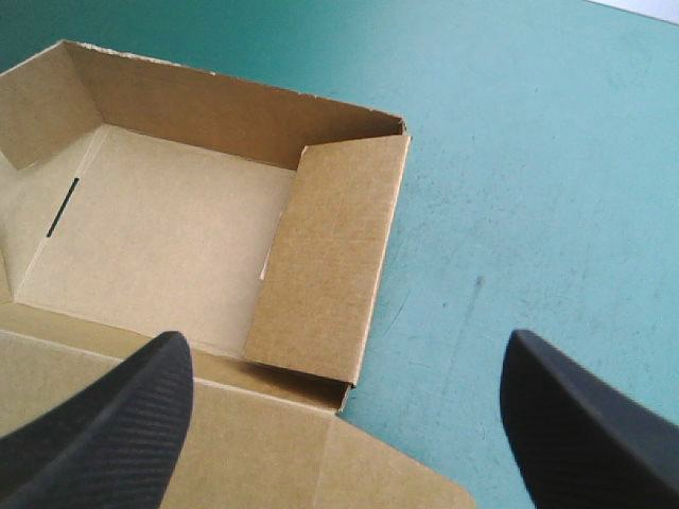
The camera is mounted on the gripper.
Input: please estimate depth for the box seen at (158,243)
Reply in plain English. (Use absent if it's out of view.)
Output: Along the camera's viewing axis, the box seen at (158,243) is 44.7 cm out.
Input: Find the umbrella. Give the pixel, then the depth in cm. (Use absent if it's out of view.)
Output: absent
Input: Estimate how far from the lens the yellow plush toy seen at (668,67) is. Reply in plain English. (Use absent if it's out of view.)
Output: absent
